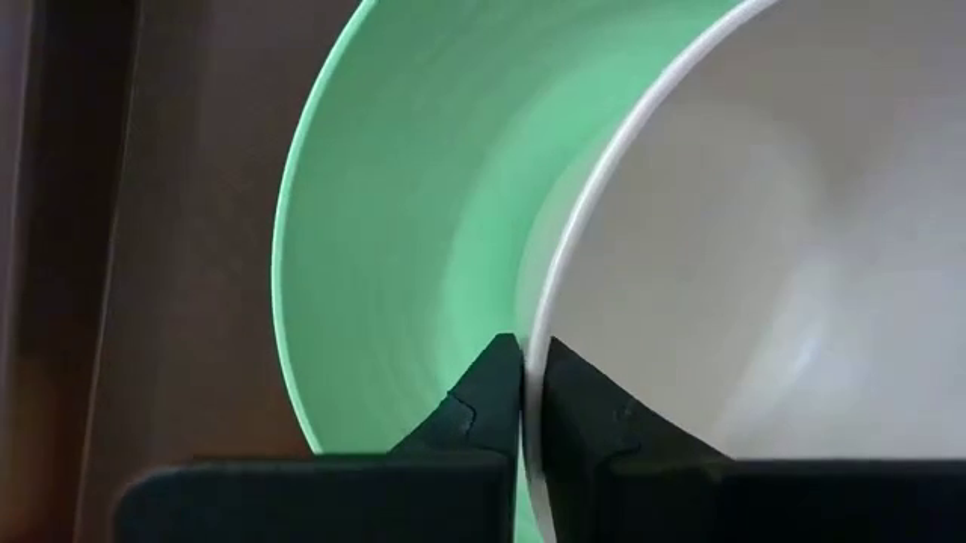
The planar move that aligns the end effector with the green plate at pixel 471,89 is 1.5 centimeters left and 5.8 centimeters up.
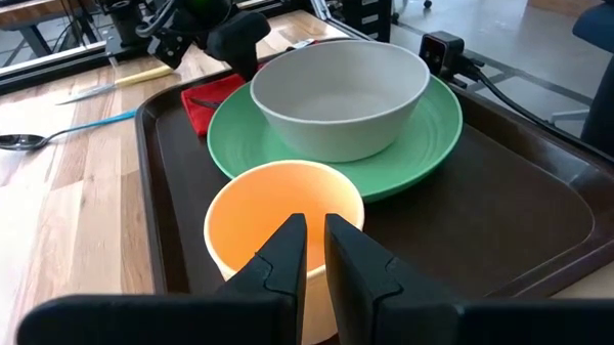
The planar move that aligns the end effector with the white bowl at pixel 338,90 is 5.0 centimeters right and 1.2 centimeters up.
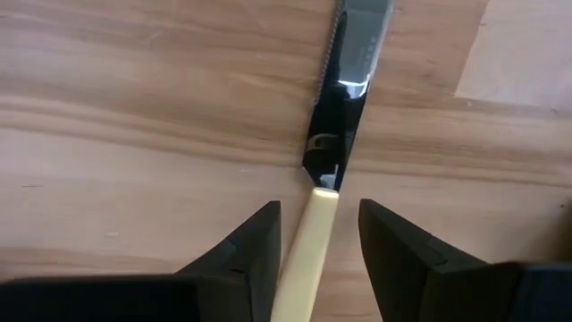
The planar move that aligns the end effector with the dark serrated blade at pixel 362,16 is 1.2 centimeters right and 6.7 centimeters up.
